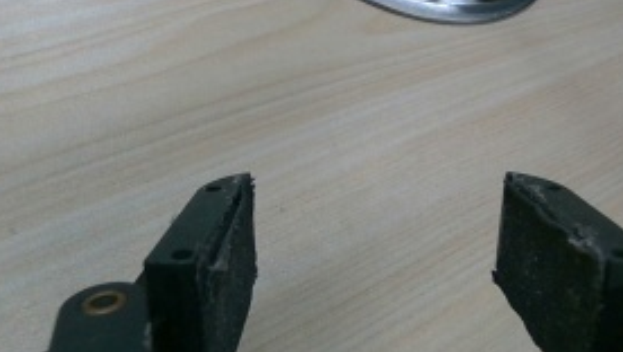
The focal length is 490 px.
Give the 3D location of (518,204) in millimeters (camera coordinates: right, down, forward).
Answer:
(38, 5, 89)

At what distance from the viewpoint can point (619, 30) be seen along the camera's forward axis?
0.234 metres

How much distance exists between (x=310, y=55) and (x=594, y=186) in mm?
121

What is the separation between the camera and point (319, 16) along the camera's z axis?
20.0 cm

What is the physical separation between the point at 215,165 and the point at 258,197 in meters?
0.017

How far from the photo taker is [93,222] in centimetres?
14.3

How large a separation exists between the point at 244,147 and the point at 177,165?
0.073ft

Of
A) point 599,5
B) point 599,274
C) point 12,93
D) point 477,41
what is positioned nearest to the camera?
point 599,274

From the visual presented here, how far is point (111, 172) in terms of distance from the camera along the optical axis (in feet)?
0.496

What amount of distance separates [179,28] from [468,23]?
0.124 m

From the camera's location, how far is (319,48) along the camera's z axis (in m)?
0.191

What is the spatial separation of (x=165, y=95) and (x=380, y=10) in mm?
99

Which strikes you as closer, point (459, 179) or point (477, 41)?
point (459, 179)

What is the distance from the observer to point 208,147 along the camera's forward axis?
16.1 cm

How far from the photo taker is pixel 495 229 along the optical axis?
0.166 m

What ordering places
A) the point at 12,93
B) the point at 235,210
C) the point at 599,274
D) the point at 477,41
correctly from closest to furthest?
1. the point at 599,274
2. the point at 235,210
3. the point at 12,93
4. the point at 477,41

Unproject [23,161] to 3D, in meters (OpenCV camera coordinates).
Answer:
(-0.084, -0.004, 0.148)

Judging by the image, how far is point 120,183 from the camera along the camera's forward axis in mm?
150

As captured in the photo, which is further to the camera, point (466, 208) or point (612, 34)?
point (612, 34)

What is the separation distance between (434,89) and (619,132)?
8.4cm

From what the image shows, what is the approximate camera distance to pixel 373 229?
158mm

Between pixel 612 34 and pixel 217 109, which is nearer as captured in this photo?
pixel 217 109

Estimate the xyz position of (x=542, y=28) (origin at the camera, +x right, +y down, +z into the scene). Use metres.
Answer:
(0.109, -0.070, 0.224)
